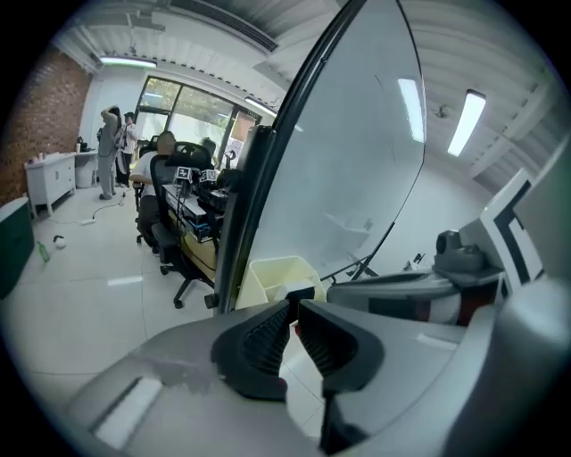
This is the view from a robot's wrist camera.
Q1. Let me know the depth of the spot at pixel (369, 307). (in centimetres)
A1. Close to 7.8 centimetres.

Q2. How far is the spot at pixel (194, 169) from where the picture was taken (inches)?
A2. I'd estimate 26.4 inches.

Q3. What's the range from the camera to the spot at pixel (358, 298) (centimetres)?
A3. 8.6 centimetres.

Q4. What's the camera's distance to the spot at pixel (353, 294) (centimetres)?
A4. It's about 8.9 centimetres away.

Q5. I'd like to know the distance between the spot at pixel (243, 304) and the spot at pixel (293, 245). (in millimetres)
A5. My estimate is 139 millimetres.

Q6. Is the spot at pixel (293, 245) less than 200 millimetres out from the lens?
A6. no

